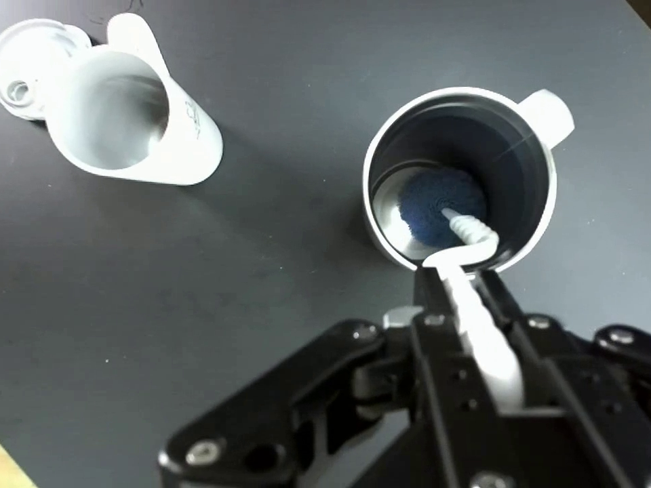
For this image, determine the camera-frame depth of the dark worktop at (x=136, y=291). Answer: I'd estimate 474 millimeters.
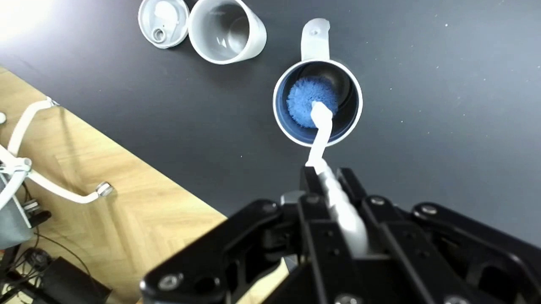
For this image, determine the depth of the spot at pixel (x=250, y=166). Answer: I'd estimate 580 millimeters.
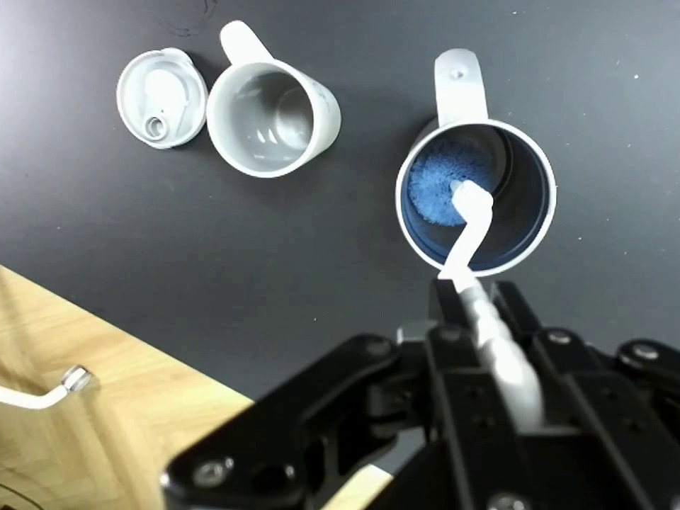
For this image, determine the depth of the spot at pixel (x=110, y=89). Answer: I'd estimate 541 millimeters.
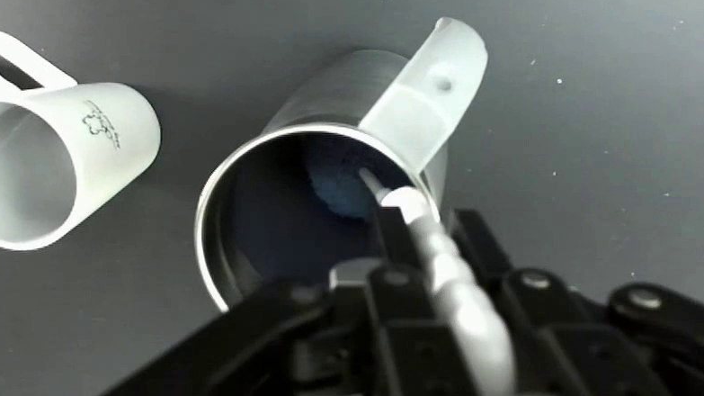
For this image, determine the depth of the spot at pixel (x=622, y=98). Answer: I'd estimate 421 millimeters.
